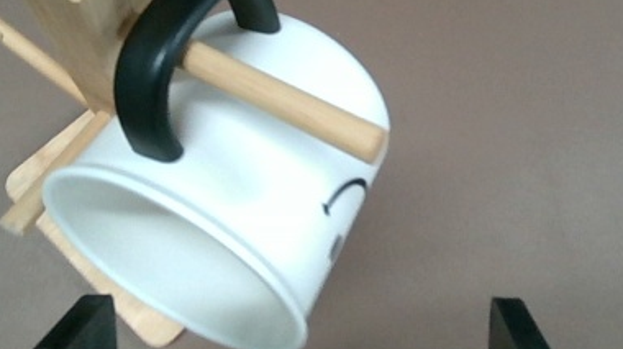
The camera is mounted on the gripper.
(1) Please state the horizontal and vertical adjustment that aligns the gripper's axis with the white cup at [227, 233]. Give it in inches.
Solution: Left: 0.8 inches, then up: 0.9 inches.
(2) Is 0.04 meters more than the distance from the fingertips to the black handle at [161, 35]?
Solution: No.
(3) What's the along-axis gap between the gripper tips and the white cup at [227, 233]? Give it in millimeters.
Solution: 8 millimeters.
